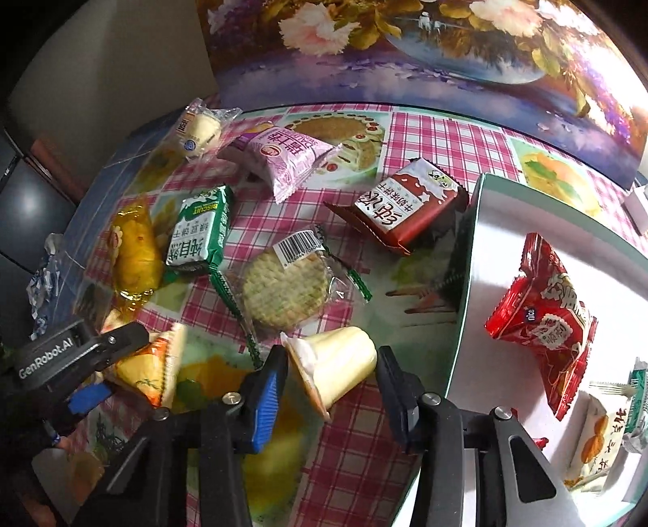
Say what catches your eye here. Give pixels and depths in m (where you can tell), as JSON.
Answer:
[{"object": "orange-printed packet", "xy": [595, 446]}, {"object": "red snack bag", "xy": [543, 320]}, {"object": "pale yellow jelly cup", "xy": [336, 365], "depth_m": 0.100}, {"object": "white tray", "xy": [486, 251], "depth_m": 0.135}]

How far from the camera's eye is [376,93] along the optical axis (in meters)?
0.206

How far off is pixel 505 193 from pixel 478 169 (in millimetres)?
52

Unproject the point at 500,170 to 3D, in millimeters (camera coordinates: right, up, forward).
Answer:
(148, 99, 159)

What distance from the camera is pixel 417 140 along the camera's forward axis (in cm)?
18.5

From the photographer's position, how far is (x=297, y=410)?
12.6 centimetres

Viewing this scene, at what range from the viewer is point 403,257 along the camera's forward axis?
148 millimetres

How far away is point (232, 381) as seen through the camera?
13.9cm

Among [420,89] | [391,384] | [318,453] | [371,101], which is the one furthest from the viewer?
[371,101]

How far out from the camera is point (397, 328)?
0.133 metres

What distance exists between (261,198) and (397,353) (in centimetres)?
15.5

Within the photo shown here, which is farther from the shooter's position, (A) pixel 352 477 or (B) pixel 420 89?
(B) pixel 420 89

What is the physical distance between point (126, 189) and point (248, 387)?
15.27 inches

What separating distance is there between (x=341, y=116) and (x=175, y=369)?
0.269 m

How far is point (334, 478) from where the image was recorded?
10.8 cm

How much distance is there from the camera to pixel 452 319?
0.422 feet

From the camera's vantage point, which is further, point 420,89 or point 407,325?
point 420,89

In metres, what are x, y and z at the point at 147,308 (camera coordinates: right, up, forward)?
(-0.157, -0.020, 0.174)
